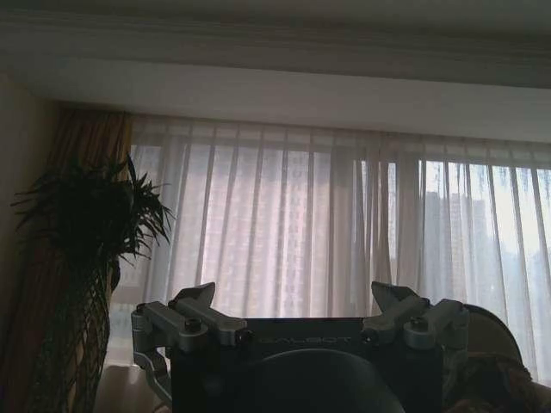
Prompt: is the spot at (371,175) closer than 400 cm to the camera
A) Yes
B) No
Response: A) Yes

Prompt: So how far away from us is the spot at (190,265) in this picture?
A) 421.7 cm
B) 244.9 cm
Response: B) 244.9 cm

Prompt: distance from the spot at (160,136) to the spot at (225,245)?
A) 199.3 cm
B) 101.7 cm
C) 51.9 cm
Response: B) 101.7 cm

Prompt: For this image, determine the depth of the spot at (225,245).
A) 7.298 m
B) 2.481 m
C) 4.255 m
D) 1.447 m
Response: B) 2.481 m

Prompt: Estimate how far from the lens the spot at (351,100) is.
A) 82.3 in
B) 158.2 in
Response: A) 82.3 in

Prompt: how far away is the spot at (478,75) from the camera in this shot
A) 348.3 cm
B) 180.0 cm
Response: B) 180.0 cm

